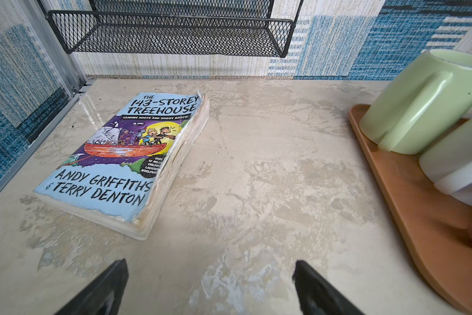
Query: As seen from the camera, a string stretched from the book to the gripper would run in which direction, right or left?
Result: right
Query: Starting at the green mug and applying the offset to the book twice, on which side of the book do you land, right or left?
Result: left
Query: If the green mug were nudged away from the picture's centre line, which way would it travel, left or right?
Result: right
